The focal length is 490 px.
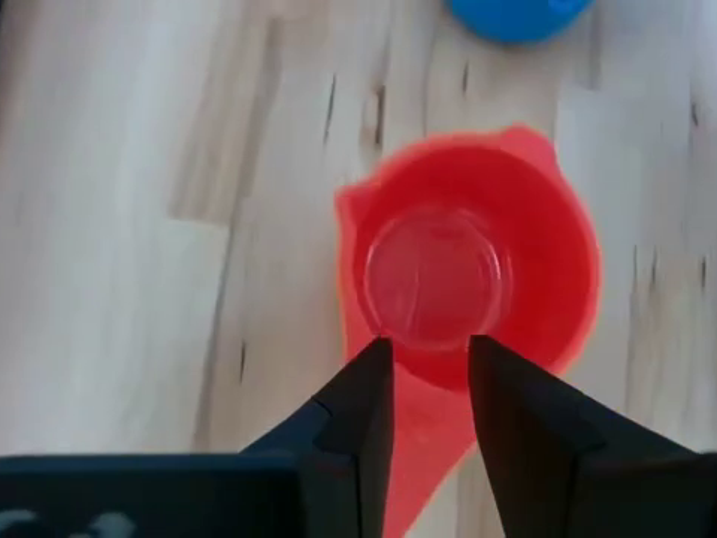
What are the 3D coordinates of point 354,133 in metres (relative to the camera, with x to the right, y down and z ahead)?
(-0.001, -0.057, 0.204)

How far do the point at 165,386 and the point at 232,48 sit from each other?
13.7cm

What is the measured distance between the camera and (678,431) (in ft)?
0.672

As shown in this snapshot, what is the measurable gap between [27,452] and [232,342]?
76mm

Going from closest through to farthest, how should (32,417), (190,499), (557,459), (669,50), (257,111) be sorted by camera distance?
(190,499) → (557,459) → (32,417) → (257,111) → (669,50)

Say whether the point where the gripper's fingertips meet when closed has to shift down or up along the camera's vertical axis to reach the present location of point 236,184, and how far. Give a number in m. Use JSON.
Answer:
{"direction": "up", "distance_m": 0.053}

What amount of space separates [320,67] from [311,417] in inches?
6.86

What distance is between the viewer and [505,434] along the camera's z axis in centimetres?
8.0

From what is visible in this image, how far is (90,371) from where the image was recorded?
6.98 inches

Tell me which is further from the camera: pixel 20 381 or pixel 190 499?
pixel 20 381

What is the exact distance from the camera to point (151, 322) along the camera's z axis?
18.2cm

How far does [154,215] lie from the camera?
0.188 metres

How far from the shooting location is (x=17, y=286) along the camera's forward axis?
0.178 metres

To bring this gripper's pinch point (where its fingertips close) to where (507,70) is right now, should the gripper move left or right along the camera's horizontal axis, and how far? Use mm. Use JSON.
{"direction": "right", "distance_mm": 52}

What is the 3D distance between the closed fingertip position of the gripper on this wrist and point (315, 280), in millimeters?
92

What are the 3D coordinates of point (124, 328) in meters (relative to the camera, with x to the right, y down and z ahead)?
(-0.085, 0.022, 0.181)

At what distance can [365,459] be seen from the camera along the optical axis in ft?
0.203

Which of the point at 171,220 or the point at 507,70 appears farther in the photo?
the point at 507,70

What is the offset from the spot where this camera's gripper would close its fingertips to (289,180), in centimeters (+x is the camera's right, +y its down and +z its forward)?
(-4.4, -5.6, 8.9)

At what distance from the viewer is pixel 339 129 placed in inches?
8.01

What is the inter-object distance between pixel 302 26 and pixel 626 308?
0.189 metres

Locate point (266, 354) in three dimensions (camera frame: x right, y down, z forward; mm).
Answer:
(-35, 33, 186)

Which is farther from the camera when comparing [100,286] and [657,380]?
[657,380]

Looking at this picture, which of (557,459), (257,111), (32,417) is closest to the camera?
(557,459)

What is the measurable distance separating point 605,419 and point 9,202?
0.204m

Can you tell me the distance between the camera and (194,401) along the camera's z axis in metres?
0.181

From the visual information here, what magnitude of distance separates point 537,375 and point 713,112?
0.232 metres
